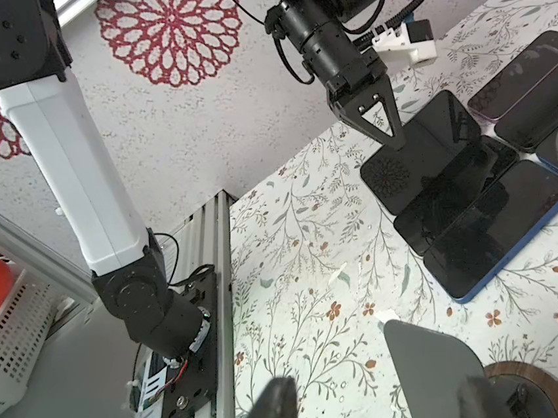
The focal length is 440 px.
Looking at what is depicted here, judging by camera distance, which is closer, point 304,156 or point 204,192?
point 304,156

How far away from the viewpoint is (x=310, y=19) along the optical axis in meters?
0.472

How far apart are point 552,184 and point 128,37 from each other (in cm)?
64.5

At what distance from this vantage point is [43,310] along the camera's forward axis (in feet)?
3.133

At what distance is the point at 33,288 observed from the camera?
3.125 feet

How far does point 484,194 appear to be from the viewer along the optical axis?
41.6 centimetres

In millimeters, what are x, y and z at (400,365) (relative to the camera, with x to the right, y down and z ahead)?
(74, 86, 265)

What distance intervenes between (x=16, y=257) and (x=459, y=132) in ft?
2.470

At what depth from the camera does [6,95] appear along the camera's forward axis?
43.6 cm

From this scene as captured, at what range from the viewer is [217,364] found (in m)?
0.550

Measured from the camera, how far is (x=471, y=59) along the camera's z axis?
589mm

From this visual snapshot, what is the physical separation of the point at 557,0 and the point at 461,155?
29.1 centimetres

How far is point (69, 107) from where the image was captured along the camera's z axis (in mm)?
457

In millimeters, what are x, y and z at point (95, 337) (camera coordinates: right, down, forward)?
(-278, 185, 823)

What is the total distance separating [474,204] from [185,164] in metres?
0.562

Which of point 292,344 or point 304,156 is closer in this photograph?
point 292,344

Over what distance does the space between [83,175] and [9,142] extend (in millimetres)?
394

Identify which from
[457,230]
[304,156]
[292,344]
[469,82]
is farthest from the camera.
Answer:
[304,156]

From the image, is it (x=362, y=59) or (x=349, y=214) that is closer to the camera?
(x=362, y=59)

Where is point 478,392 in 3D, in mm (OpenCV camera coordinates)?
(39, 33, 83)

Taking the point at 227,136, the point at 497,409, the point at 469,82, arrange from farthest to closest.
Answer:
the point at 227,136 → the point at 469,82 → the point at 497,409

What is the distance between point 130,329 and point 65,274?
16.57 inches

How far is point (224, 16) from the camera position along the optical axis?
72.1 centimetres
